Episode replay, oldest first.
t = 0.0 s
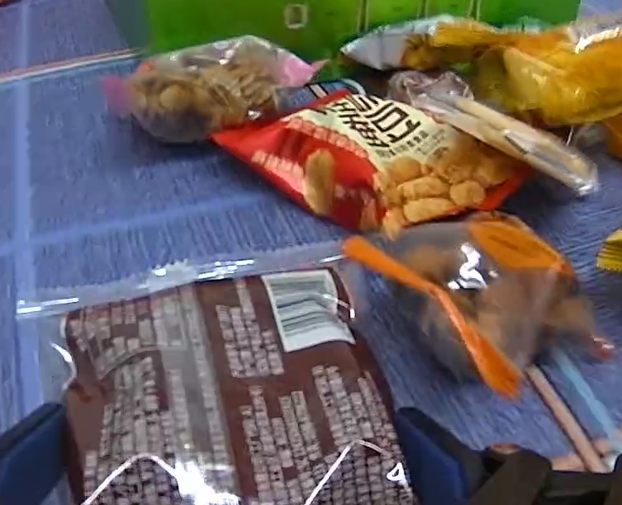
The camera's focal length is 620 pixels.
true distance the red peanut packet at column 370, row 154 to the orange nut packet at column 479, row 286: 81 millimeters
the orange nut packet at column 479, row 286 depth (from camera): 161 millimeters
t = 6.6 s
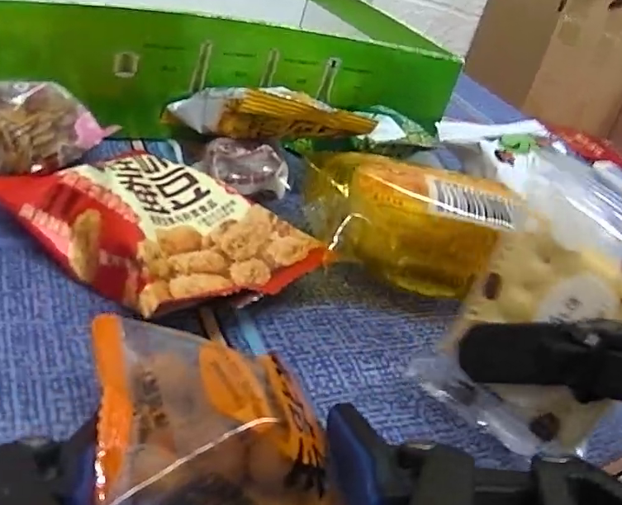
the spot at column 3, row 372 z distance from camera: 163 millimeters
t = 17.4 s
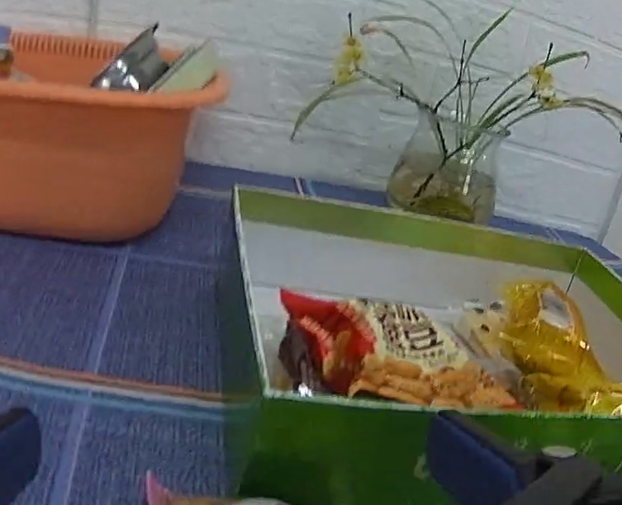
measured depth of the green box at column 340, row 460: 224 millimeters
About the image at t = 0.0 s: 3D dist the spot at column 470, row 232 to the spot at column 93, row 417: 111 millimeters
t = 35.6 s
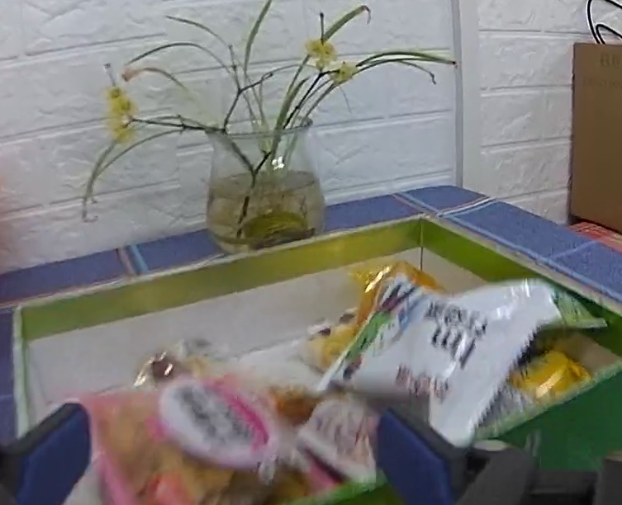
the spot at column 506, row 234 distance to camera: 588 millimeters
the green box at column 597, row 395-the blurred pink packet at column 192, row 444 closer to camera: the blurred pink packet
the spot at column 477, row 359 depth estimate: 234 millimeters
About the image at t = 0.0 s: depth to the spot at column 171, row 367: 136 millimeters
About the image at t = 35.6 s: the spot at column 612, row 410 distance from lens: 251 millimeters
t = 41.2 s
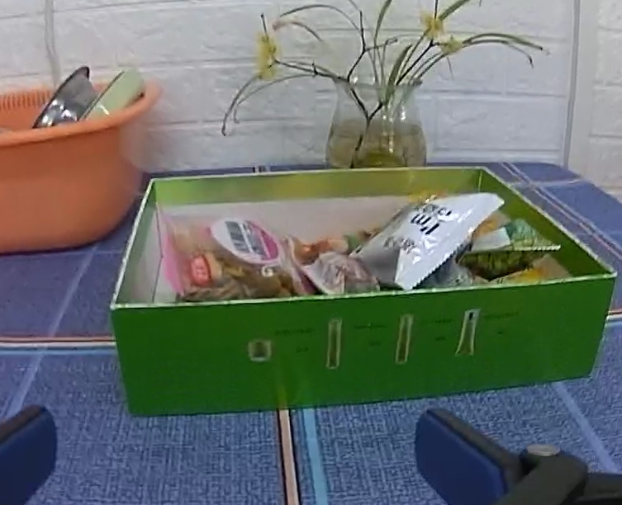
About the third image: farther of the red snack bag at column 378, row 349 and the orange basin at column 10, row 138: the orange basin
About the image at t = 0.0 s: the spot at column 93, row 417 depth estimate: 125 millimeters
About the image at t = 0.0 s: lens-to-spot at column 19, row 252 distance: 217 millimeters
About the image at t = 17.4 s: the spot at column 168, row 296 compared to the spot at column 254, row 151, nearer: the spot at column 168, row 296
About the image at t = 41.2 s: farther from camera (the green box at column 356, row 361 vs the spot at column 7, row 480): the green box at column 356, row 361
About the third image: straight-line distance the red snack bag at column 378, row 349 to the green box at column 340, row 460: 56 millimeters
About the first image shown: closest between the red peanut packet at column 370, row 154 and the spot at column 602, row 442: the spot at column 602, row 442
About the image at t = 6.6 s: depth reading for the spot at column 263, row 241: 217 millimeters
